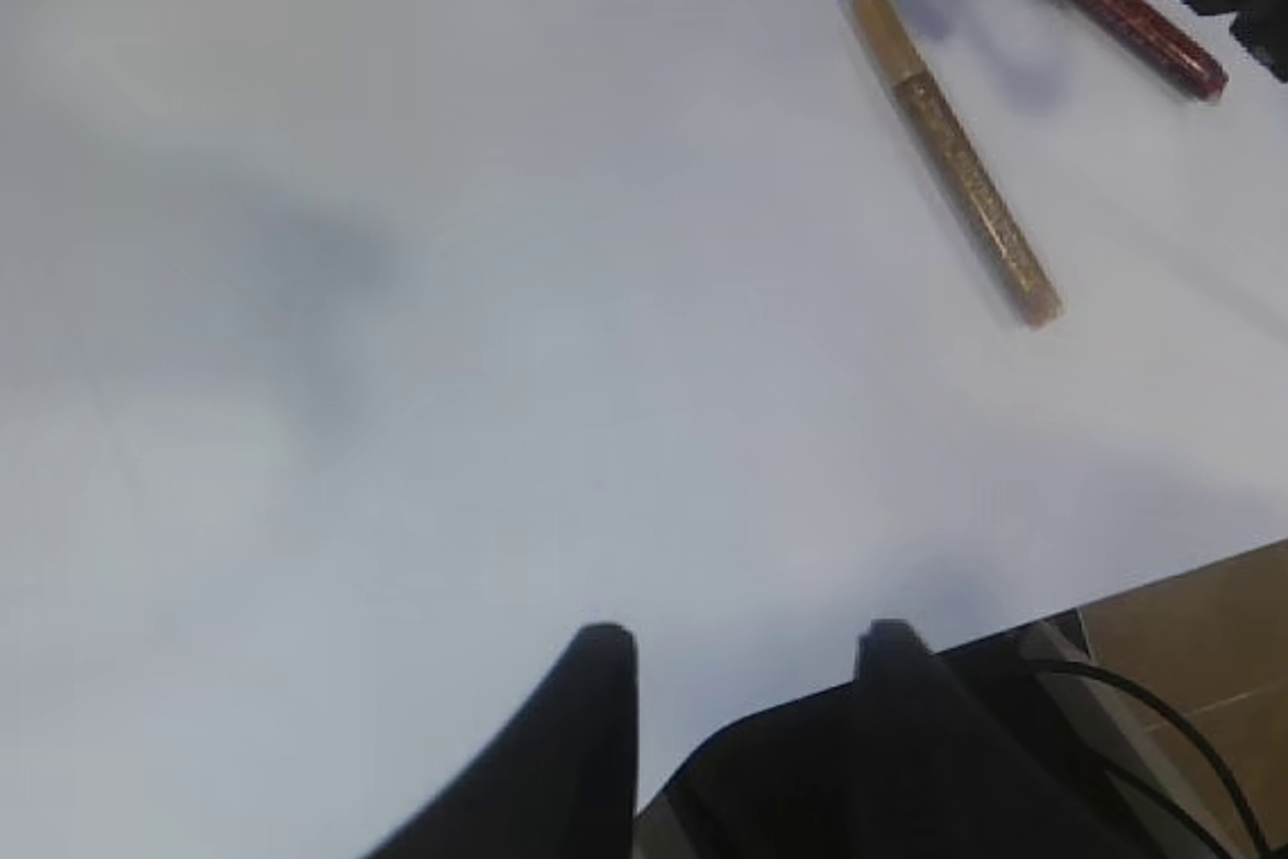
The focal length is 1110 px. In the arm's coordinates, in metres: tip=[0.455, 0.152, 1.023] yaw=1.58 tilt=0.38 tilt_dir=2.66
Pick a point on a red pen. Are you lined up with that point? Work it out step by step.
Red pen: at (1125, 7)
Where the gripper would land: (598, 475)
Offset right in the picture ≈ 0.183 m
Offset up in the picture ≈ 0.162 m
Picture right, in the arm's axes = (cos(yaw), sin(yaw)) = (cos(1.58), sin(1.58)) = (-0.009, 1.000)
Picture up, in the arm's axes = (-sin(yaw), cos(yaw)) = (-1.000, -0.009)
Move = offset right * picture right + offset up * picture up = 0.183 * (-0.009, 1.000) + 0.162 * (-1.000, -0.009) = (-0.164, 0.182) m
New position = tip + move = (0.455, 0.152) + (-0.164, 0.182) = (0.291, 0.334) m
Distance to move = sqrt((-0.164)^2 + 0.182^2) = 0.245 m
Lined up (within 0.02 m)? 0.245 >= 0.02, so no
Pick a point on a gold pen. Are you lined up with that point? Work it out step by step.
Gold pen: at (910, 80)
Where the gripper would land: (598, 475)
Offset right in the picture ≈ 0.103 m
Offset up in the picture ≈ 0.133 m
Picture right, in the arm's axes = (cos(yaw), sin(yaw)) = (cos(1.58), sin(1.58)) = (-0.009, 1.000)
Picture up, in the arm's axes = (-sin(yaw), cos(yaw)) = (-1.000, -0.009)
Move = offset right * picture right + offset up * picture up = 0.103 * (-0.009, 1.000) + 0.133 * (-1.000, -0.009) = (-0.134, 0.102) m
New position = tip + move = (0.455, 0.152) + (-0.134, 0.102) = (0.321, 0.254) m
Distance to move = sqrt((-0.134)^2 + 0.102^2) = 0.168 m
Lined up (within 0.02 m)? 0.168 >= 0.02, so no
